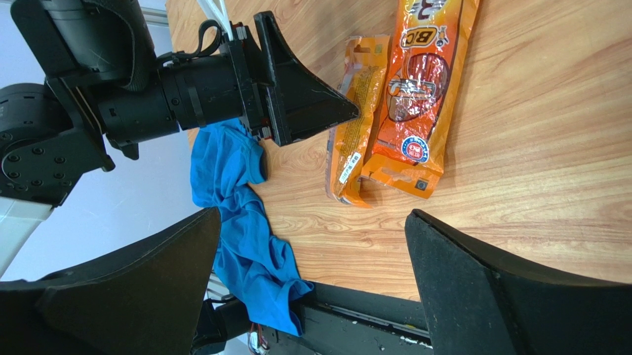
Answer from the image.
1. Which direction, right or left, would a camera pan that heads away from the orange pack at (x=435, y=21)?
left
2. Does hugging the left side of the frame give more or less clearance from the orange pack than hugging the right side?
more
